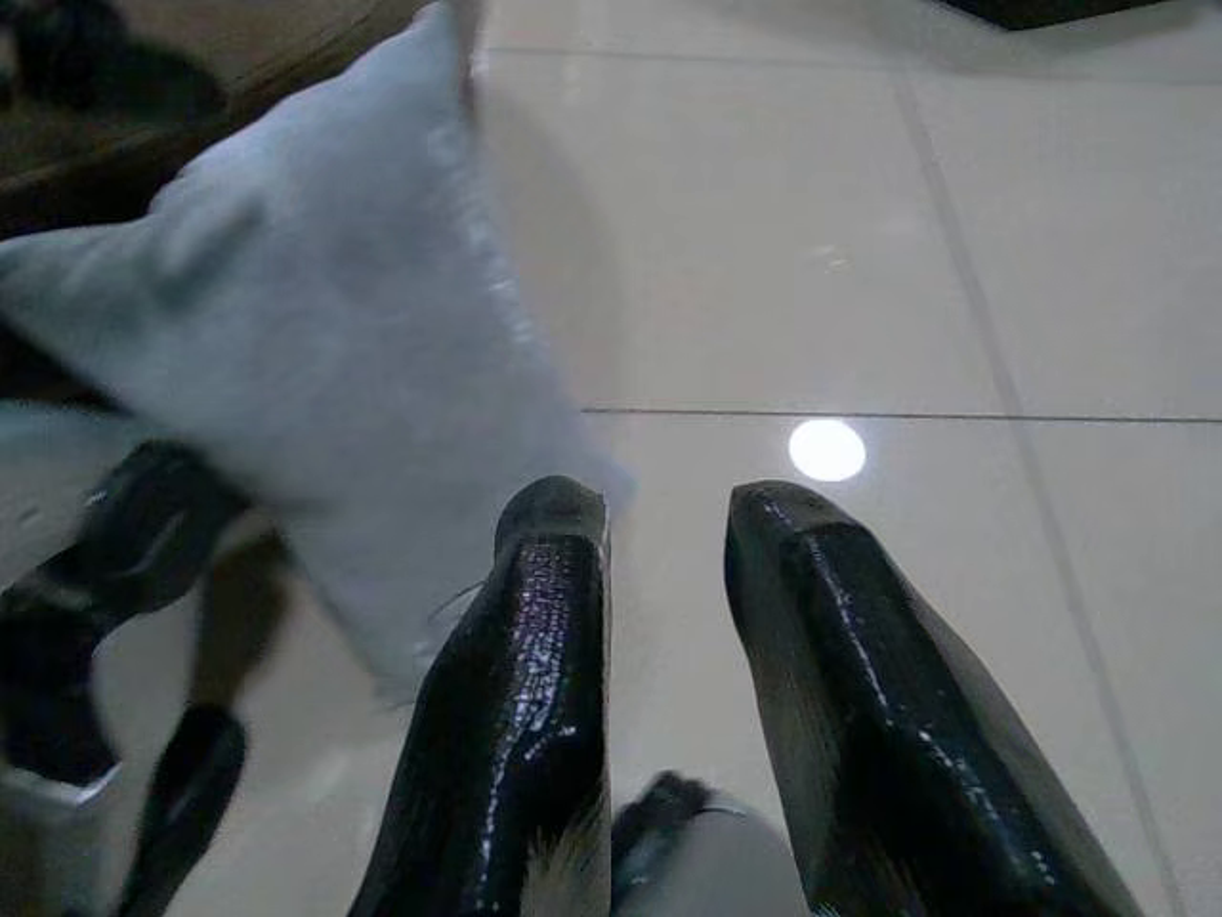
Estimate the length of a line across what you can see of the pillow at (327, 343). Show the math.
Real span ~ 25.9 cm
Opposite edges: (217, 146), (463, 588)
Span in the image = sqrt((463 - 217)**2 + (588 - 146)**2) = 506 px
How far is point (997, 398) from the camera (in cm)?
75.4
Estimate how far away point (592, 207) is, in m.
0.813
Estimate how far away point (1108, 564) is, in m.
0.679
